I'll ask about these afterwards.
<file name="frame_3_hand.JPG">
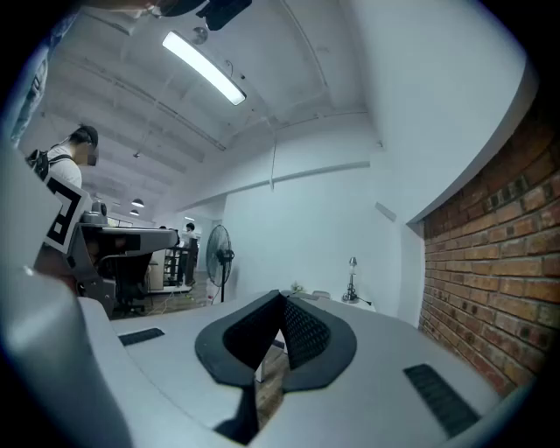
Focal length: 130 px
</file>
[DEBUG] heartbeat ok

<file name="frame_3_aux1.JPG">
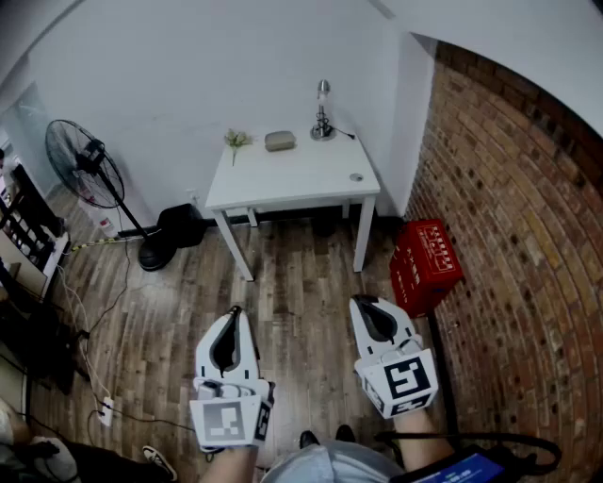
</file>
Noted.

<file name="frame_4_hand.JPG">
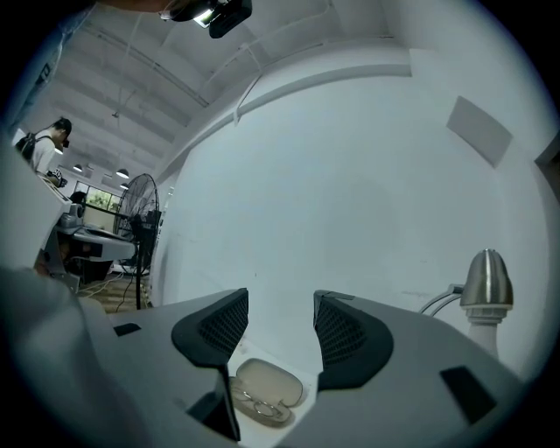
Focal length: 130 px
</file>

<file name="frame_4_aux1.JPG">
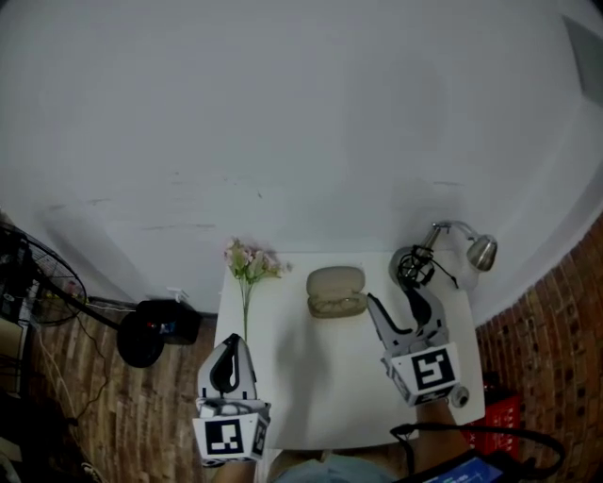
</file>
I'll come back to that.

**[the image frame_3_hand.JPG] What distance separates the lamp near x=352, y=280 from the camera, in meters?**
0.98

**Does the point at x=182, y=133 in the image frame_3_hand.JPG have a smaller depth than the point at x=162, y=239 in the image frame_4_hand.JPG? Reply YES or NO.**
NO

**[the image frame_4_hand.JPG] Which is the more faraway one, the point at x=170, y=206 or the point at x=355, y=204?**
point at x=170, y=206

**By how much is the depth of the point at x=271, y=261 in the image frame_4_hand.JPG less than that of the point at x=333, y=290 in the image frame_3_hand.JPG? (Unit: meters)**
0.68

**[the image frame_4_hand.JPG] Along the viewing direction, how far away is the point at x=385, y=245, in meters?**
0.27

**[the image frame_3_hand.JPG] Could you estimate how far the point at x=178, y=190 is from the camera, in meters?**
3.93

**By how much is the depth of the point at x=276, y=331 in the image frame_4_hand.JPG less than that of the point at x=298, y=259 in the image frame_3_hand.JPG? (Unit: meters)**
1.01

